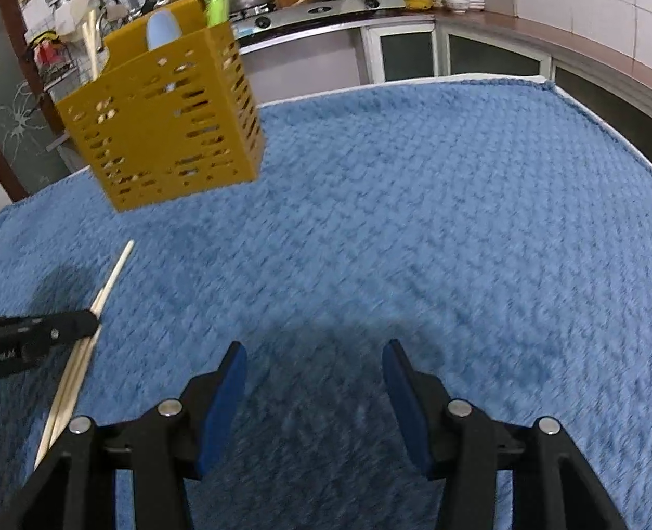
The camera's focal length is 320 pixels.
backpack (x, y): Backpack not found
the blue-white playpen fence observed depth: Not found
